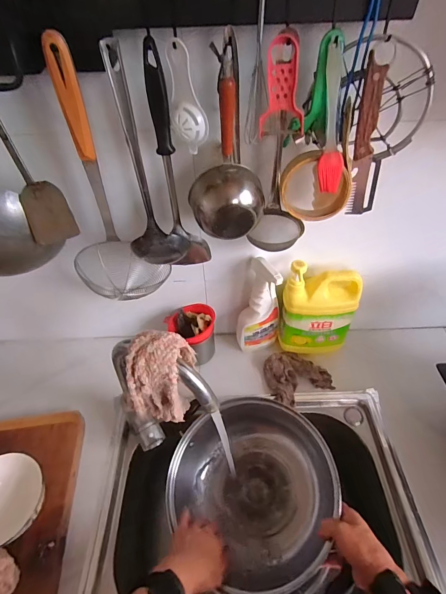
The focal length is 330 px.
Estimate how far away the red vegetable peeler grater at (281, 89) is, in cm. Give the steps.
Edge pixels: (276, 35), (276, 128)
Real size ~ 10.9 cm
Size in the image = 128 - 35 = 93 px
Distance from the camera = focal length * real size / size in the image = 330 * 10.9 / 93 = 38.7 cm
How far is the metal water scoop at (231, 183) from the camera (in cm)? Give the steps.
Edge pixels: (211, 43), (245, 235)
Real size ~ 24.6 cm
Size in the image = sqrt((245 - 211)**2 + (235 - 43)**2) = 195 px
Distance from the camera = focal length * real size / size in the image = 330 * 24.6 / 195 = 41.6 cm
